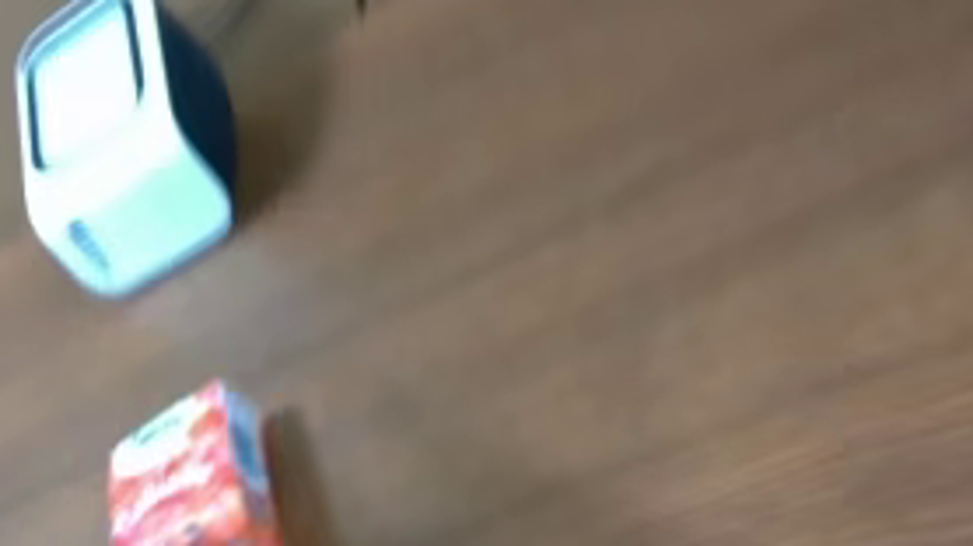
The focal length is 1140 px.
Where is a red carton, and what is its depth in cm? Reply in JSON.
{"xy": [197, 540], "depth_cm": 35.0}
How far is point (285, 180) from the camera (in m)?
0.52
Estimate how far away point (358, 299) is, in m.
0.43
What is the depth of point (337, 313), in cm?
43.3
